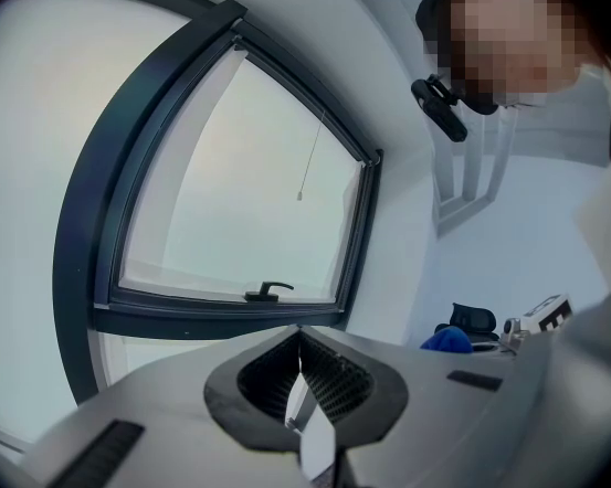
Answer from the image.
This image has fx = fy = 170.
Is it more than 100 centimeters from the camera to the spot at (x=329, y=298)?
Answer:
Nope
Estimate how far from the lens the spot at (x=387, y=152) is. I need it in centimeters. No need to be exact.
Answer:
79 centimeters
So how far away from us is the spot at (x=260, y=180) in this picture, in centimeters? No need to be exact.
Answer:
47 centimeters
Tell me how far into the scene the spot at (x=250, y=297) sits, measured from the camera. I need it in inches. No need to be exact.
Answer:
18 inches
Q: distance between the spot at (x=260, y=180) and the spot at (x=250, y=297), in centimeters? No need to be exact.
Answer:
35 centimeters
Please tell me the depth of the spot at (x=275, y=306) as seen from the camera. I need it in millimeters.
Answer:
500 millimeters
